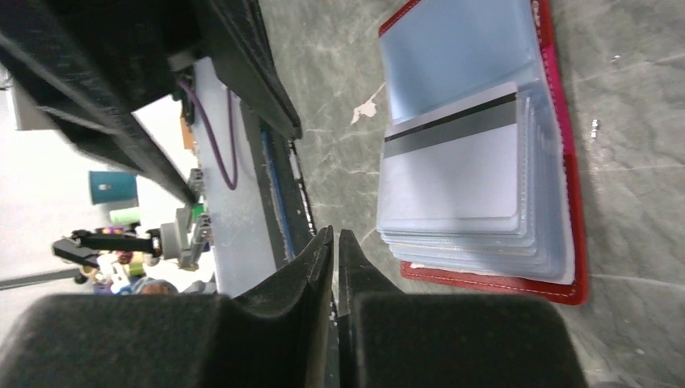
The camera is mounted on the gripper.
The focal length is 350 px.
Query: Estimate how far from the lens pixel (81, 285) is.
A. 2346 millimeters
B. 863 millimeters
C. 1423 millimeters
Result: A.
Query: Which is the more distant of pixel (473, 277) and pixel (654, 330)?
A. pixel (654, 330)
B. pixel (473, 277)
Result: B.
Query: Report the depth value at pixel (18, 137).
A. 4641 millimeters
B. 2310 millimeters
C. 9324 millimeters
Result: B.
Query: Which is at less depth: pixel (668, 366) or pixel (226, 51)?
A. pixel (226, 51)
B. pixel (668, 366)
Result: B.
